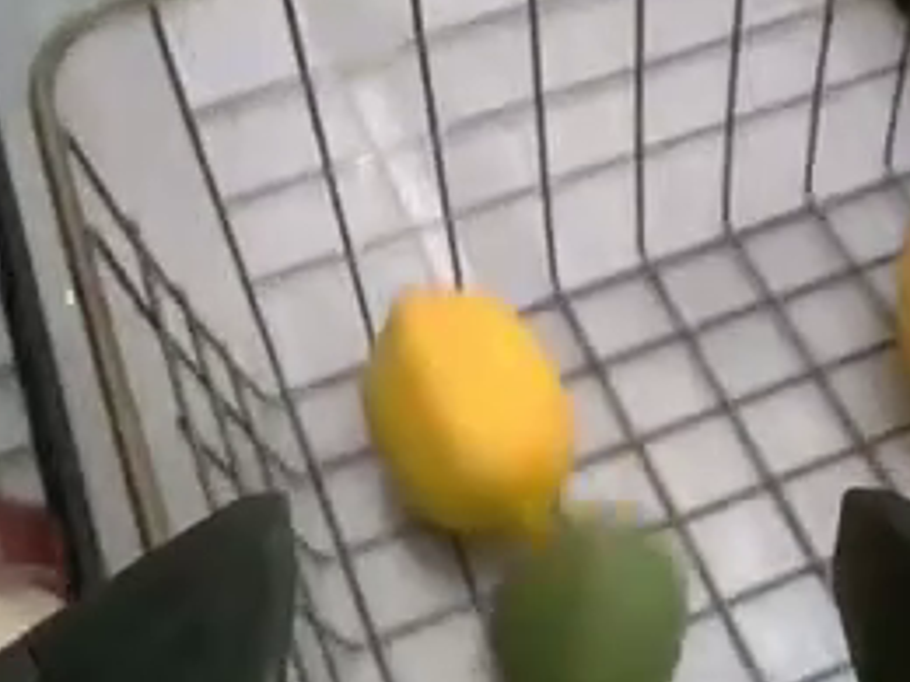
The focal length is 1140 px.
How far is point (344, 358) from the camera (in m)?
0.34
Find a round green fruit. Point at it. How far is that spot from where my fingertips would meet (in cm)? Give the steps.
Where the fingertips would meet: pixel (564, 545), depth ~ 10.9 cm
Round green fruit: pixel (593, 606), depth ~ 25.2 cm
Ahead = object depth - fingertip depth = 25.2 - 10.9 = 14.3 cm
Right of the fingertips ~ 2.0 cm
Down from the fingertips ~ 3.8 cm
Straight-line distance = sqrt(ahead**2 + right**2 + down**2) = sqrt(14.3**2 + 2.0**2 + 3.8**2) = 14.9 cm
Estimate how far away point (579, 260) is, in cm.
35.7
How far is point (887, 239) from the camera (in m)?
0.36
